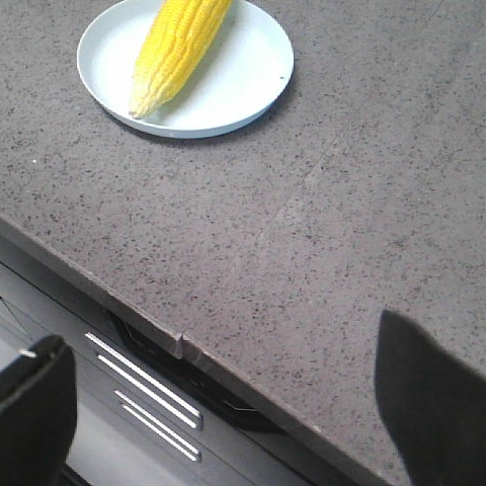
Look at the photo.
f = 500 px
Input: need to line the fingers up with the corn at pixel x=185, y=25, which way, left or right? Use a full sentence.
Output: Relative to the gripper, the corn at pixel x=185, y=25 is on the left.
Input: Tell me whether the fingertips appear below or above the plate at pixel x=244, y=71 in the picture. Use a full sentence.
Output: In the picture, the fingertips are below the plate at pixel x=244, y=71.
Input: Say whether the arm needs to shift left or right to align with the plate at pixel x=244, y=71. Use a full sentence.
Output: In the photo, the plate at pixel x=244, y=71 is found to the right of the gripper.
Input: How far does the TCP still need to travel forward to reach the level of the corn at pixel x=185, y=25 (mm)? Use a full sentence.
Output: The along-axis distance from the fingertips to the corn at pixel x=185, y=25 works out to 331 mm.
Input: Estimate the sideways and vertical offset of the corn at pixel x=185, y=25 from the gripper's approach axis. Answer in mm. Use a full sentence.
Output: The sideways and vertical offset from the gripper's axis to the corn at pixel x=185, y=25 is 32 mm left and 84 mm up.
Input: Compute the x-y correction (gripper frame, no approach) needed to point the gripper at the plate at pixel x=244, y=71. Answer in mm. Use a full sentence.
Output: Aligning the claw with the plate at pixel x=244, y=71 in the gripper frame takes 16 mm right and 48 mm up.
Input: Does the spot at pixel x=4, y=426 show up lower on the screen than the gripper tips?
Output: Yes.
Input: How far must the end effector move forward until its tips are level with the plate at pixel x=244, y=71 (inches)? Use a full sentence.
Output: In the pointing direction, the distance still to close between the jaws and the plate at pixel x=244, y=71 is 14.5 in.
